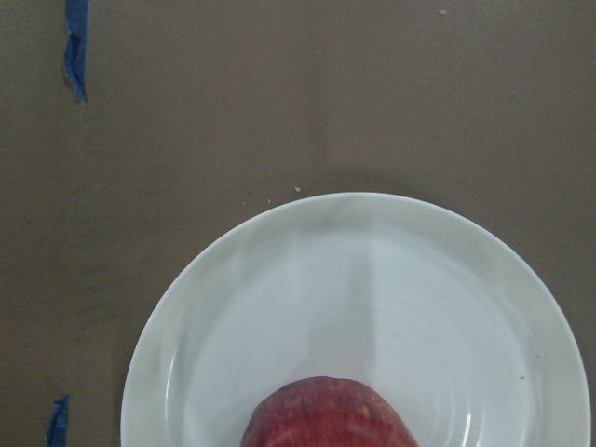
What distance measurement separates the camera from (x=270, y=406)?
15.2cm

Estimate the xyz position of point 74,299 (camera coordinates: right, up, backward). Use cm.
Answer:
(-9.7, -3.2, -18.7)

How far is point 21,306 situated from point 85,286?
0.095 feet

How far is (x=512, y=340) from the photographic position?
18.3cm

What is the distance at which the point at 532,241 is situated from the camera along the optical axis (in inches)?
7.52

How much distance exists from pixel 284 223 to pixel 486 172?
9.3 centimetres

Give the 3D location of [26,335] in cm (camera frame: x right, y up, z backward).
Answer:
(-11.8, -4.8, -18.6)

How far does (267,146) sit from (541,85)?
0.125 m

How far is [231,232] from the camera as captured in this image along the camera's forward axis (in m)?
0.170

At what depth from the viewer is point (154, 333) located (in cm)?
16.9

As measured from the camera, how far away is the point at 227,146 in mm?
189

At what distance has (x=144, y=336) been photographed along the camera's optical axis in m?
0.167

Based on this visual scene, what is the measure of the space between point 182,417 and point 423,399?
102 millimetres

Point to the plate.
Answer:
(372, 280)

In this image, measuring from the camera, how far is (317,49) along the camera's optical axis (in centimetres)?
19.0
